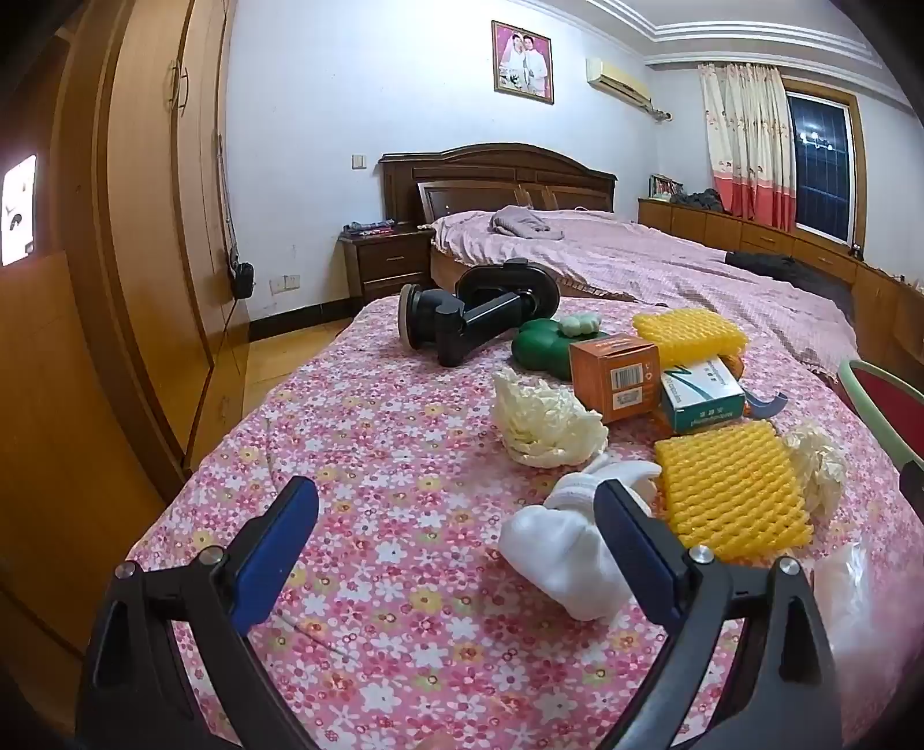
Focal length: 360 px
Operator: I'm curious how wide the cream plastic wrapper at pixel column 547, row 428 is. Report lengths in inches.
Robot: 1.8
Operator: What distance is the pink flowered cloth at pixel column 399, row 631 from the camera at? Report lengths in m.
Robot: 0.112
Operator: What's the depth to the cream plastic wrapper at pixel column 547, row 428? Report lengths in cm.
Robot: 17.3
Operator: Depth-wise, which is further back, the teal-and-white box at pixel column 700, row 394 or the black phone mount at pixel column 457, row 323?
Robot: black phone mount
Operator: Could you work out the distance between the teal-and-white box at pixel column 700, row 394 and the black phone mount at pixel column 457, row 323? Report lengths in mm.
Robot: 188
